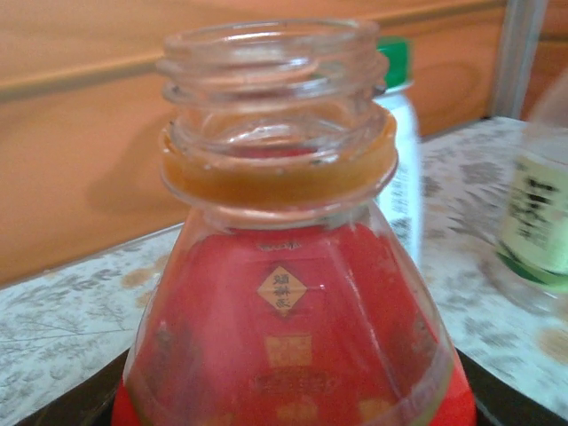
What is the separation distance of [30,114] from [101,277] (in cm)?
18.1

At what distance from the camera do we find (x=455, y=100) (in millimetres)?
619

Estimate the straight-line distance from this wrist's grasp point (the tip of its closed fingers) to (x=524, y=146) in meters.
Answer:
0.216

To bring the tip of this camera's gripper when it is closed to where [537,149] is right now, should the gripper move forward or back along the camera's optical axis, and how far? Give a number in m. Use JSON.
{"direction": "forward", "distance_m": 0.120}

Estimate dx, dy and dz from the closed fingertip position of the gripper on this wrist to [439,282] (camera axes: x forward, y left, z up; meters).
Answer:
(0.201, -0.132, -0.028)

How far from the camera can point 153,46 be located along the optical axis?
1.225 feet

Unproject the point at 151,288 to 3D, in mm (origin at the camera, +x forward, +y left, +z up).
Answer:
(334, 129, -74)

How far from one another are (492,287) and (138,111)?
398 mm

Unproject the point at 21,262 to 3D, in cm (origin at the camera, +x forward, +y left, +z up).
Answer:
(40.2, 30.8, -5.9)

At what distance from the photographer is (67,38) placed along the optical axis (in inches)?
13.27

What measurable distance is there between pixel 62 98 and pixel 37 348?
244 mm

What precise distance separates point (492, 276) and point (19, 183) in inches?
18.81

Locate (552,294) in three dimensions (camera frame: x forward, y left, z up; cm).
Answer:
(24.3, -19.0, -5.8)

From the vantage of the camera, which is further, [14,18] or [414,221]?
[14,18]

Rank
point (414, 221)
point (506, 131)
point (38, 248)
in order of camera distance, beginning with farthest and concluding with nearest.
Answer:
point (506, 131) > point (38, 248) > point (414, 221)

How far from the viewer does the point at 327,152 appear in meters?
0.187

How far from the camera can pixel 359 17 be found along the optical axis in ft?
1.532

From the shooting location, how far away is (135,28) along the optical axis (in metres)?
0.359

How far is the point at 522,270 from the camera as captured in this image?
9.82 inches

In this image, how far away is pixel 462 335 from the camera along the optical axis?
0.250 meters

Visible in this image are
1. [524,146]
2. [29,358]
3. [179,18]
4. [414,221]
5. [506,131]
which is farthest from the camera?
[506,131]

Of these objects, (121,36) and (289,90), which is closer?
(289,90)

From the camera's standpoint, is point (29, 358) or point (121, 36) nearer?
point (29, 358)

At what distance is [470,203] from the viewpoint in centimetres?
39.3

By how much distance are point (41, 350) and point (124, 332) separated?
68 mm

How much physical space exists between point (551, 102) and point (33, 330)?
43.2 centimetres

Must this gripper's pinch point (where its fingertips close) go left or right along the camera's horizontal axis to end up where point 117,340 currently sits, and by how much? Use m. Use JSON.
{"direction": "left", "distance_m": 0.140}
